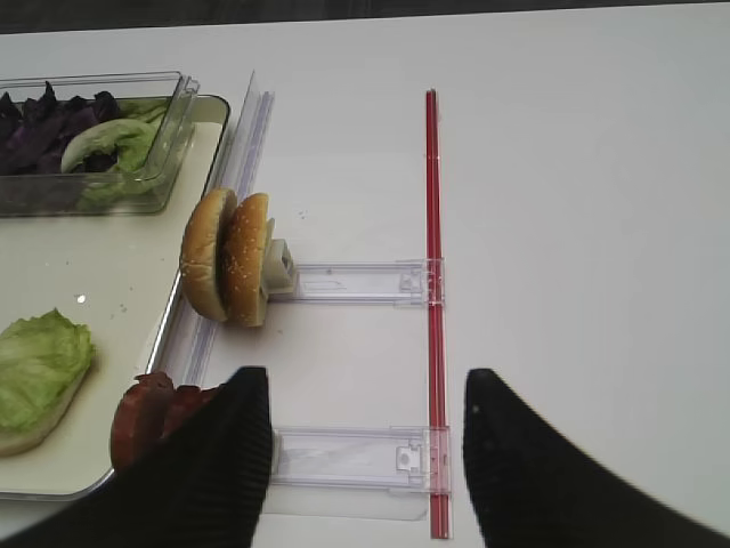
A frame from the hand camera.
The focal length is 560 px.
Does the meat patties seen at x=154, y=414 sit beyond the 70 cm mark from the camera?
no
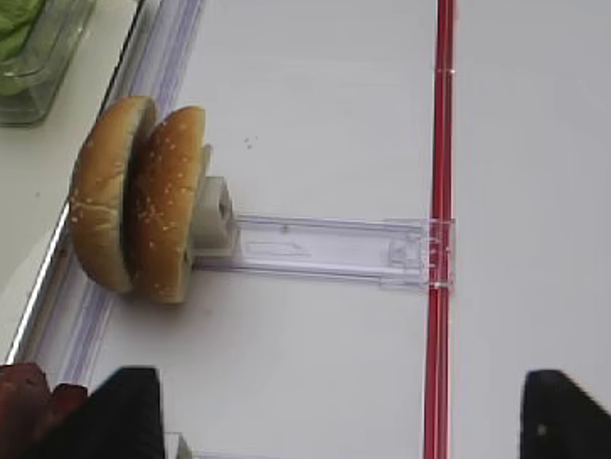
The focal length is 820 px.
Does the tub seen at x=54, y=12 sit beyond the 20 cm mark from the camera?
yes
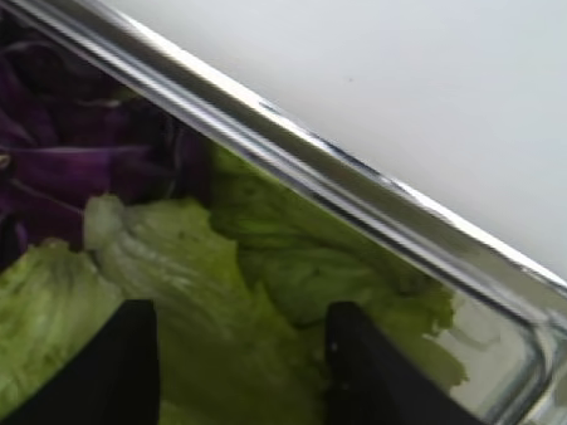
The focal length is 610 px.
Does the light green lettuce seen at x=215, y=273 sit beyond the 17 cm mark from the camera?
no
